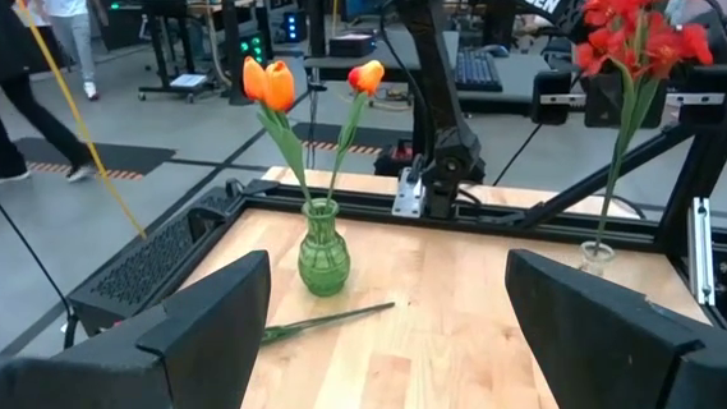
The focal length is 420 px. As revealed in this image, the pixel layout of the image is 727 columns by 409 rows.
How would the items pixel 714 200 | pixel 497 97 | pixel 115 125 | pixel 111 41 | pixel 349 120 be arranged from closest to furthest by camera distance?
1. pixel 349 120
2. pixel 497 97
3. pixel 714 200
4. pixel 115 125
5. pixel 111 41

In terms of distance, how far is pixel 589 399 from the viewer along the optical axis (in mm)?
76

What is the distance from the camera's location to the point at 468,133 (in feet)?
2.22

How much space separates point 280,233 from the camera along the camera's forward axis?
2.385 ft

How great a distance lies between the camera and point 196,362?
6.8cm

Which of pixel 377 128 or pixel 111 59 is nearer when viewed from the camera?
pixel 377 128

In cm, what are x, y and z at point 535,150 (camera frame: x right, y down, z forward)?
(133.2, -42.0, 324.2)

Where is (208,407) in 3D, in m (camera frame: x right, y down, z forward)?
(-0.028, 0.036, 0.073)

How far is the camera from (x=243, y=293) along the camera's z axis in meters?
0.09

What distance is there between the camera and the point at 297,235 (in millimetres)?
720

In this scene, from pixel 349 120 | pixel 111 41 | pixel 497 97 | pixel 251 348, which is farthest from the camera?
pixel 111 41

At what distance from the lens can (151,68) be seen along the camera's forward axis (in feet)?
16.74

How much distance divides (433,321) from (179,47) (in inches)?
197.06

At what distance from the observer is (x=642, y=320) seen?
6.8 cm

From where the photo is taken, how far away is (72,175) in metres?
2.81

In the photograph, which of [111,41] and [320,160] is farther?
[111,41]

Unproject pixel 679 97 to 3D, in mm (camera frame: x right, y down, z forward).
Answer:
(336, -114, 448)

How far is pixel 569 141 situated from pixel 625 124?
3308 millimetres

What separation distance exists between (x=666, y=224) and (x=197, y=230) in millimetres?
776

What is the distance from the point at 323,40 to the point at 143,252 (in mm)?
827

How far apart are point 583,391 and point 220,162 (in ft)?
10.42

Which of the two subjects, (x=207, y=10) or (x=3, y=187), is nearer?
(x=3, y=187)

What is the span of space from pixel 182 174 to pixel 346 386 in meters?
2.77
